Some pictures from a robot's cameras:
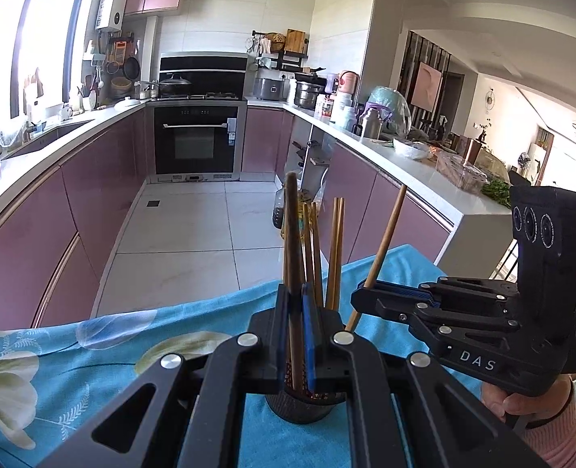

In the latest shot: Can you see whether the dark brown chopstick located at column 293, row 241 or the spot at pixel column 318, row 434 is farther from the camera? the spot at pixel column 318, row 434
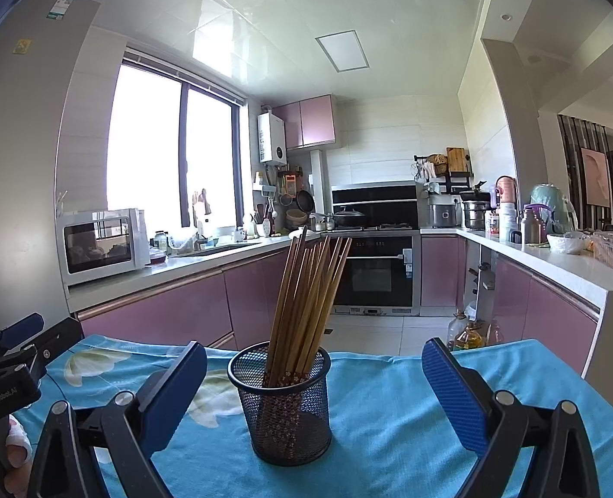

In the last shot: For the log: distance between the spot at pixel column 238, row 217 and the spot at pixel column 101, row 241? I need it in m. 1.78 m
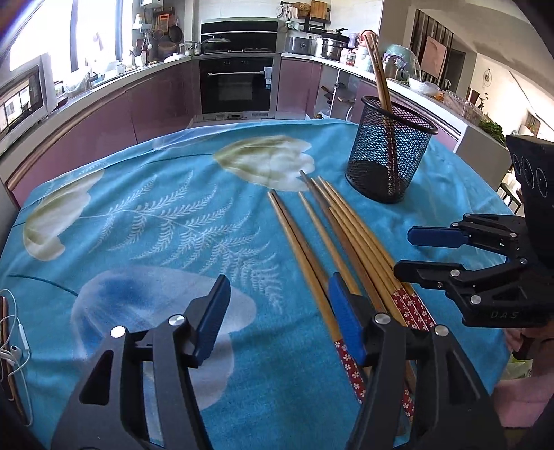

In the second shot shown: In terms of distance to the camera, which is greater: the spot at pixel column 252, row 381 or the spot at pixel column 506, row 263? the spot at pixel column 506, row 263
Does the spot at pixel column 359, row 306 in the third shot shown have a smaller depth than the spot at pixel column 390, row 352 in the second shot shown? yes
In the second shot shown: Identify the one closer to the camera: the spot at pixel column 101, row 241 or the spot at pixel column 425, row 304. the spot at pixel column 101, row 241
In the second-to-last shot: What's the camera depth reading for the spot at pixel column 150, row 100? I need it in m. 1.45 m
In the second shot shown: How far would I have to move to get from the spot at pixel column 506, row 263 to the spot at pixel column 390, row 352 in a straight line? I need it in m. 1.08 m
